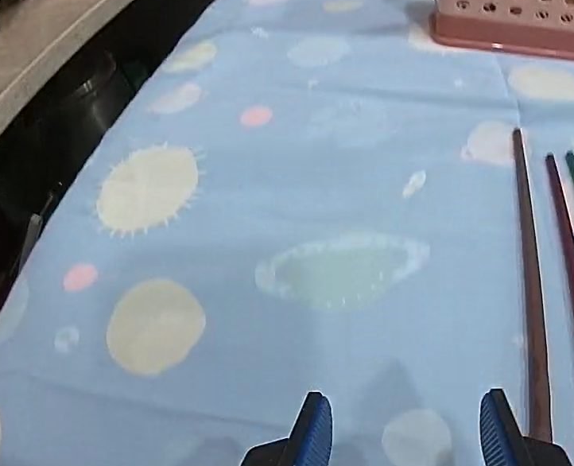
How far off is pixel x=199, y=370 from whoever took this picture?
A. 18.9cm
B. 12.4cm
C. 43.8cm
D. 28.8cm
A
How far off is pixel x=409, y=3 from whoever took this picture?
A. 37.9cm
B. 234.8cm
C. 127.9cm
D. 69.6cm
A
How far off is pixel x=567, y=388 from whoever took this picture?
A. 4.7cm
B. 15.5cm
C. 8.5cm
B
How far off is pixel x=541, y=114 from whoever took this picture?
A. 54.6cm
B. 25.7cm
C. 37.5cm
B
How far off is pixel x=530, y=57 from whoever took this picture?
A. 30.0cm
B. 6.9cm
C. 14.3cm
A
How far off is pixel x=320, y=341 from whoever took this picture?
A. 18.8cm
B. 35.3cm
A
